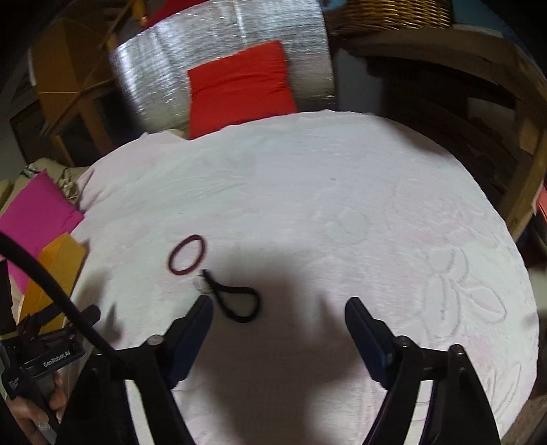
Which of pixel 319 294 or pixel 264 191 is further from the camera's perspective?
pixel 264 191

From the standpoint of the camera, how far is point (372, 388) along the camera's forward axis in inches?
4.55

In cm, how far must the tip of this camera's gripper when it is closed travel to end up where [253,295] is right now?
6.2

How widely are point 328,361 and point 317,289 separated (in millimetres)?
65

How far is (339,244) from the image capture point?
8.11 inches

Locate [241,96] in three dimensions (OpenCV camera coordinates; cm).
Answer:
(-12.2, -50.5, 60.2)

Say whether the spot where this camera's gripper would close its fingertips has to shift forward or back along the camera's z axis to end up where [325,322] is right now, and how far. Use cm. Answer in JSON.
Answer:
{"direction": "forward", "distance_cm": 3.0}

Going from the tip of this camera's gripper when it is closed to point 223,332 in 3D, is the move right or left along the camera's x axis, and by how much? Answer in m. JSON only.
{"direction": "left", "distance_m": 0.047}

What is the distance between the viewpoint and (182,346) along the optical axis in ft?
0.24

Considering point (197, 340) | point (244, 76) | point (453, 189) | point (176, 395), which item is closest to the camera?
point (197, 340)

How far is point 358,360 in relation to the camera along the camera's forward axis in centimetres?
13.3

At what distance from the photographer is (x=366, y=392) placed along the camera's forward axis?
0.375ft

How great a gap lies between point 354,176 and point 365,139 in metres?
0.14

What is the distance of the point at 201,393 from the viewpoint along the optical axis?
13.0 centimetres

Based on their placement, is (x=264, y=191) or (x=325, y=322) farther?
(x=264, y=191)

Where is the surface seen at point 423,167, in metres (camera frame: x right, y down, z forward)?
(0.235, -0.118, 0.263)

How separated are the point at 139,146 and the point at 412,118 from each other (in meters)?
1.00

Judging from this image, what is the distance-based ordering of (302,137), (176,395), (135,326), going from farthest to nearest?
1. (302,137)
2. (135,326)
3. (176,395)

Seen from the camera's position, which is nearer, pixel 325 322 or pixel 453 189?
pixel 325 322

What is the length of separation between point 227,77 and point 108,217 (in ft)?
2.10

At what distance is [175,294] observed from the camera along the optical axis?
0.647 feet

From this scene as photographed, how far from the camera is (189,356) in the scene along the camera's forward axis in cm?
7.6

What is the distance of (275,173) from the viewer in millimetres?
305

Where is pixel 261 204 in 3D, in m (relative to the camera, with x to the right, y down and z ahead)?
(-0.019, -0.046, 0.262)

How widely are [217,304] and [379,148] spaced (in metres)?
0.35

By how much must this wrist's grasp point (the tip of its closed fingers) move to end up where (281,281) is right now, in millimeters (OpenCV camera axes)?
(3, 0, 63)

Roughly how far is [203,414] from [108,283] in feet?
0.77
